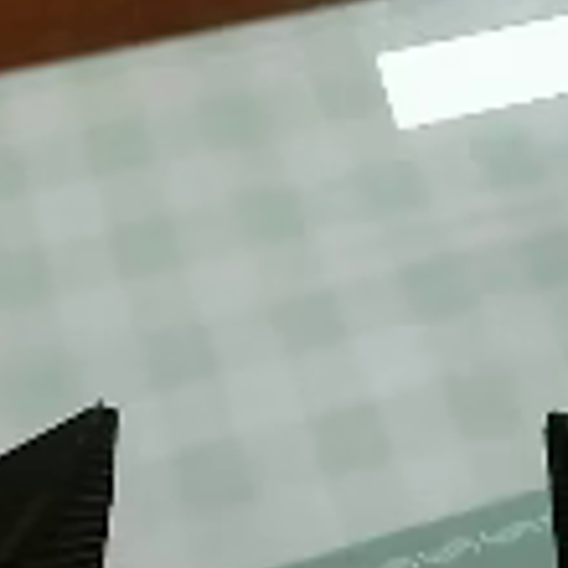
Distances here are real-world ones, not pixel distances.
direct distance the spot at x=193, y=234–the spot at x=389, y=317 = 12.8 cm.
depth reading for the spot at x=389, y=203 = 76.0 cm.
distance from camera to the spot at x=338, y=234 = 74.8 cm.
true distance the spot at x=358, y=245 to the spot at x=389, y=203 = 3.6 cm.
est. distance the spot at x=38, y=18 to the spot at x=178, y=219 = 18.9 cm.
